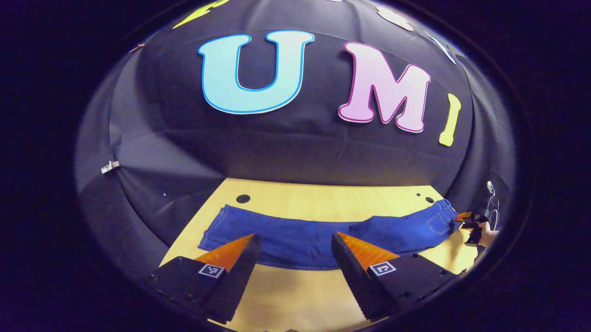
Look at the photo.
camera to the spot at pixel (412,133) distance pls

39.6 cm

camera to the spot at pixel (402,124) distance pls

37.5 cm

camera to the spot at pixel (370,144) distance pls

44.7 cm

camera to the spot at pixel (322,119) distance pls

39.9 cm

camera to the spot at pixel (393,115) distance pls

36.2 cm

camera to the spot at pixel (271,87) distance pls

33.0 cm

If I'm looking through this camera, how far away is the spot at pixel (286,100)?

35.8 cm

